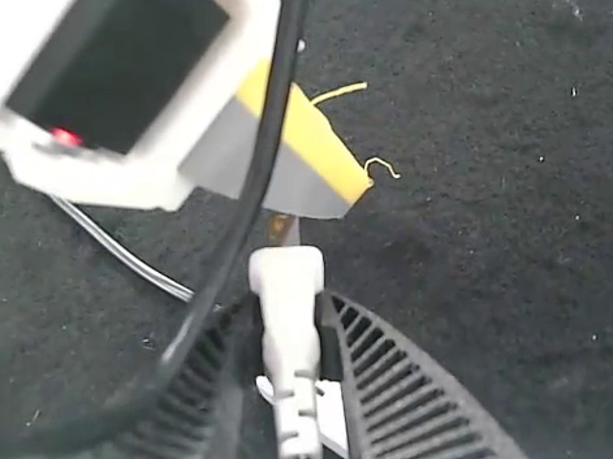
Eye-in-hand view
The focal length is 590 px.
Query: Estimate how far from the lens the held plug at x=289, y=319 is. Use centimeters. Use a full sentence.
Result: The depth of the held plug at x=289, y=319 is 12.1 centimeters.
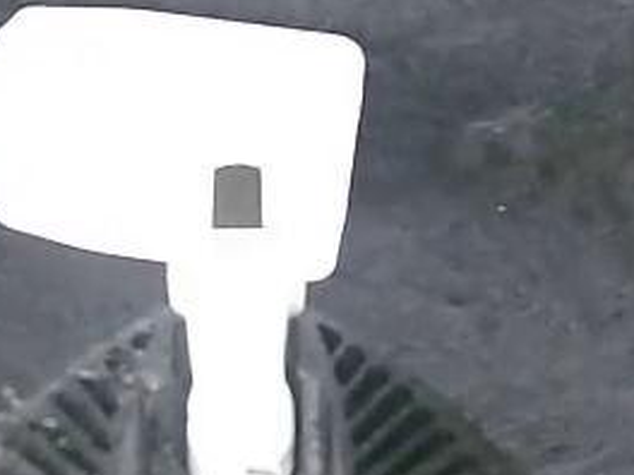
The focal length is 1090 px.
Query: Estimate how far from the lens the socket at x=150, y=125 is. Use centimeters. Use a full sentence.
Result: The depth of the socket at x=150, y=125 is 12.9 centimeters.
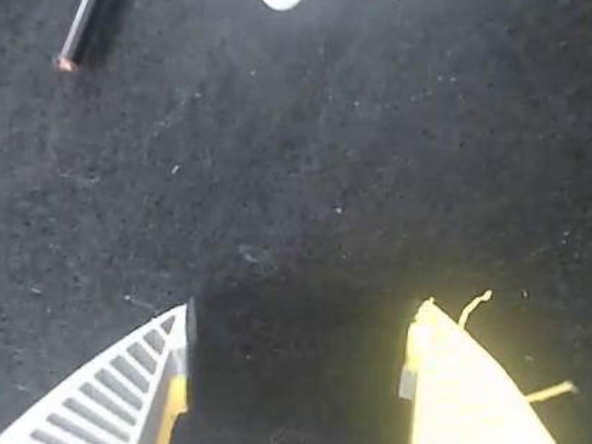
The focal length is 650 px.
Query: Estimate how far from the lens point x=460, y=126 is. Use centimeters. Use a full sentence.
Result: The depth of point x=460, y=126 is 12.6 centimeters.
